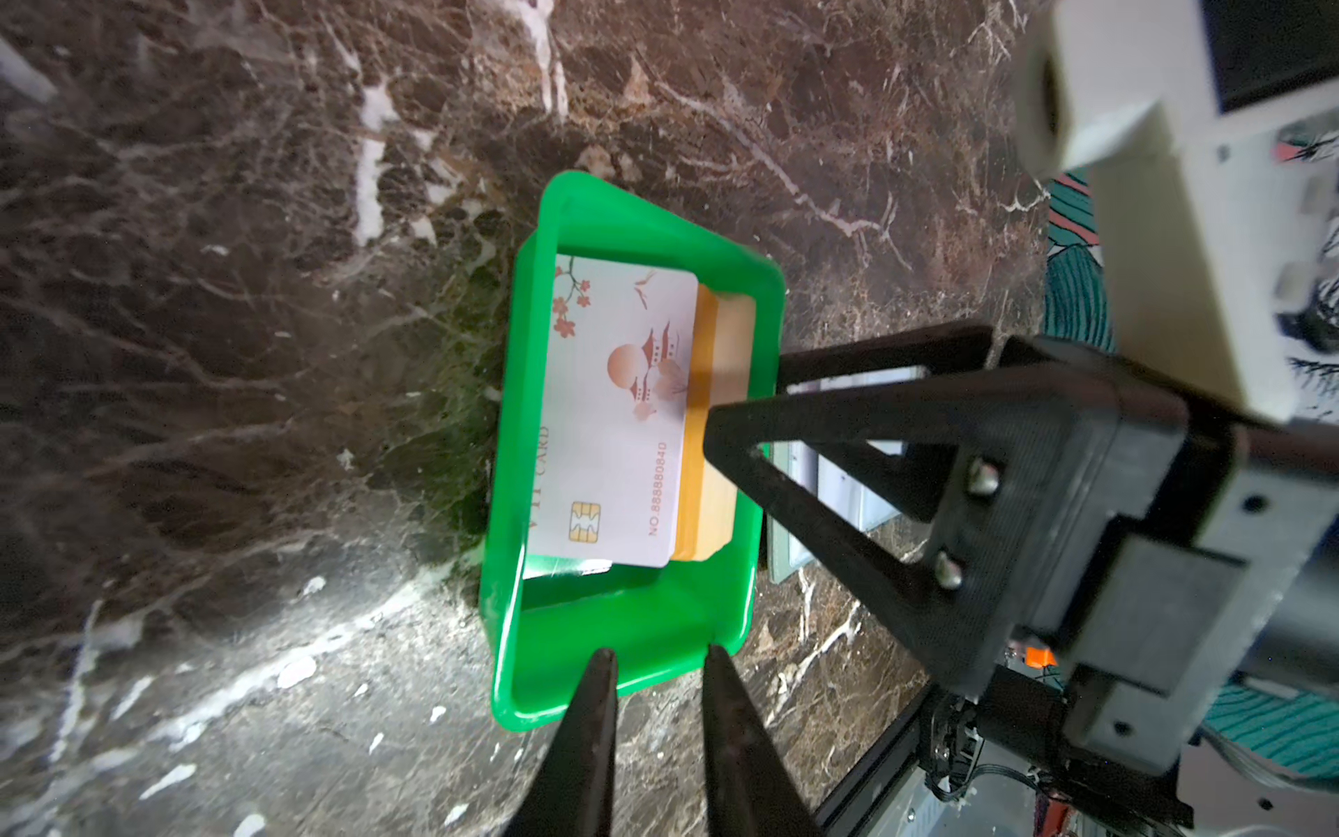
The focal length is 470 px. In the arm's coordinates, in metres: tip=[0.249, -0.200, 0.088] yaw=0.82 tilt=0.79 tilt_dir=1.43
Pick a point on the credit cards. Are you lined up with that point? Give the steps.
Credit cards: at (616, 405)
Going straight down, the gripper lands at: (499, 562)
Error right in the picture ≈ 0.025 m
Error up in the picture ≈ 0.048 m
Picture right, in the arm's axes = (cos(yaw), sin(yaw)) = (cos(0.82), sin(0.82)) = (0.682, 0.731)
Picture up, in the arm's axes = (-sin(yaw), cos(yaw)) = (-0.731, 0.682)
Move = error right × picture right + error up × picture up = 0.025 × (0.682, 0.731) + 0.048 × (-0.731, 0.682) = (-0.018, 0.051) m
New position = tip + move = (0.249, -0.200) + (-0.018, 0.051) = (0.231, -0.149) m
Distance to move = √((-0.018)² + 0.051²) = 0.054 m
Lined up (within 0.02 m)? 0.054 ≥ 0.02, so no
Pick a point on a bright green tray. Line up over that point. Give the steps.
Bright green tray: at (593, 210)
Going straight down, the gripper lands at: (499, 562)
Error right in the picture ≈ 0.011 m
Error up in the picture ≈ 0.098 m
Picture right, in the arm's axes = (cos(yaw), sin(yaw)) = (cos(0.82), sin(0.82)) = (0.682, 0.731)
Picture up, in the arm's axes = (-sin(yaw), cos(yaw)) = (-0.731, 0.682)
Move = error right × picture right + error up × picture up = 0.011 × (0.682, 0.731) + 0.098 × (-0.731, 0.682) = (-0.064, 0.075) m
New position = tip + move = (0.249, -0.200) + (-0.064, 0.075) = (0.185, -0.125) m
Distance to move = √((-0.064)² + 0.075²) = 0.099 m
Already lined up (within 0.02 m)? 0.099 ≥ 0.02, so no
